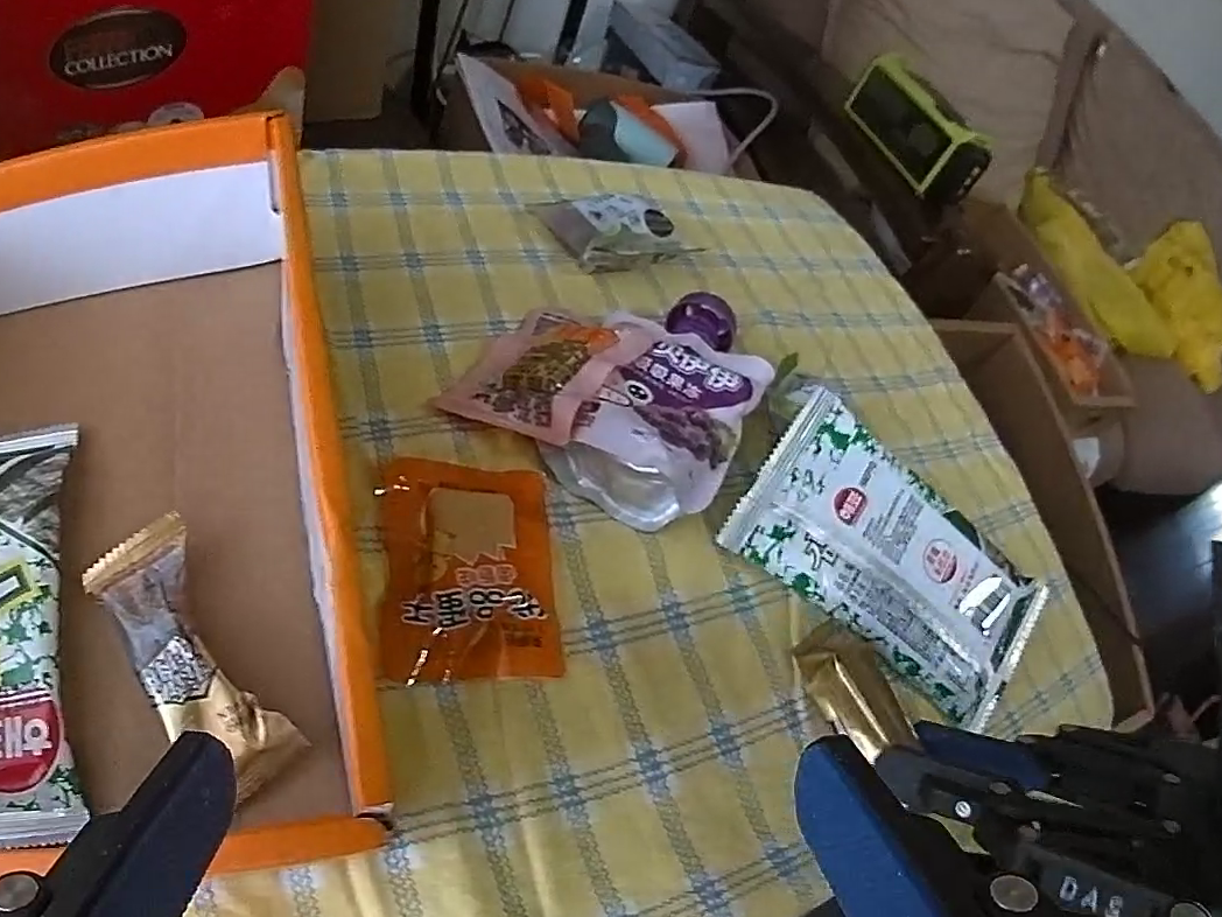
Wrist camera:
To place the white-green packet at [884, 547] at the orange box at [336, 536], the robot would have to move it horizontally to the left in the image.
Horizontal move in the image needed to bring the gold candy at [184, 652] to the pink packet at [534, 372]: right.
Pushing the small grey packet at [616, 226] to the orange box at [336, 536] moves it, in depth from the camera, closer
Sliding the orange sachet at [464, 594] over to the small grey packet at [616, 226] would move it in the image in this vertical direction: up.
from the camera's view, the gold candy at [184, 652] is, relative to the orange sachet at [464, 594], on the left.
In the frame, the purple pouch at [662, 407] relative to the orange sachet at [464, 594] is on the right.
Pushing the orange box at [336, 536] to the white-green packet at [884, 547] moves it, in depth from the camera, farther
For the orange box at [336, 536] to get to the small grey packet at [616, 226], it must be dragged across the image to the right.
